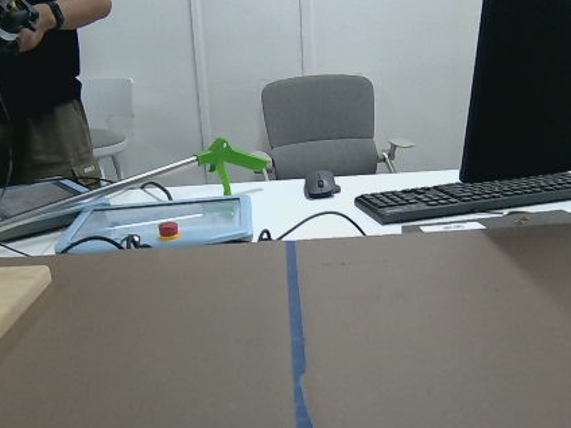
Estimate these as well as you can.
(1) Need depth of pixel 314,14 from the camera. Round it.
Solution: Around 2.4 m.
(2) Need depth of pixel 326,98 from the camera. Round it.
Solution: Around 2.4 m.
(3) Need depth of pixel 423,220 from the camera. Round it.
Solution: Around 1.0 m.
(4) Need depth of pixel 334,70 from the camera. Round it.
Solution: Around 2.5 m.
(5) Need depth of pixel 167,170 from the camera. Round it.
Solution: Around 1.2 m.
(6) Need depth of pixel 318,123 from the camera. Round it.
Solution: Around 2.4 m.
